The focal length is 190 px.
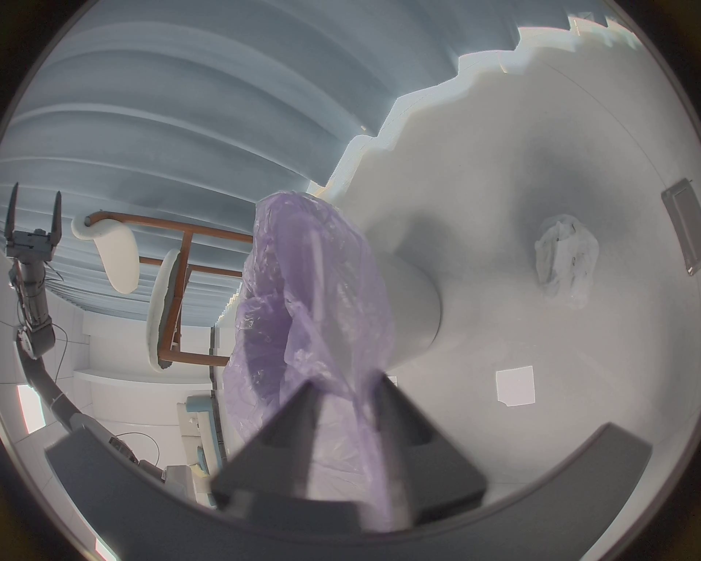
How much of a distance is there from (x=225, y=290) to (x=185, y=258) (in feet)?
3.442

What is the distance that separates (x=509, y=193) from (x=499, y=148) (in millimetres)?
88

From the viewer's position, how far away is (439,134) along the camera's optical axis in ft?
0.983

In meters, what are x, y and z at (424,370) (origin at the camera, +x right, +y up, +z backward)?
(0.122, -0.146, -0.277)

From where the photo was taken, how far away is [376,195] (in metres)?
0.410

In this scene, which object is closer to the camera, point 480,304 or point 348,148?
point 480,304

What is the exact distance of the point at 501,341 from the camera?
0.660ft

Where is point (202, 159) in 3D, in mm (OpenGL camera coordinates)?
(-433, 356, -404)

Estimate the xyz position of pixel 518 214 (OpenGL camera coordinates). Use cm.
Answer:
(24.0, 9.3, -20.3)

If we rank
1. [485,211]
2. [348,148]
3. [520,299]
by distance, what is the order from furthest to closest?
[348,148], [485,211], [520,299]

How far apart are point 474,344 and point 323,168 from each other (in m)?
0.568

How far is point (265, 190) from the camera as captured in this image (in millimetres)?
565

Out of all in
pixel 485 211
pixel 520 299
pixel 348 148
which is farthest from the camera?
pixel 348 148

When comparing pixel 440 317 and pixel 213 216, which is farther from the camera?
pixel 213 216

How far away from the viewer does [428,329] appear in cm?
25.1

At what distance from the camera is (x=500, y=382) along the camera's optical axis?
7.33 inches

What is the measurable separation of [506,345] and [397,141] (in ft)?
1.503

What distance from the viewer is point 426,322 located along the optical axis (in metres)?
0.248

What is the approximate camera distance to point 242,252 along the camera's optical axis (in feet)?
3.005

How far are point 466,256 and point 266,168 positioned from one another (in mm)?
615

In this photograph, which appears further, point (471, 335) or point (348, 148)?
point (348, 148)

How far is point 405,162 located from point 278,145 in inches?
12.70

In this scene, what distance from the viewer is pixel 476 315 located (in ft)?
0.775
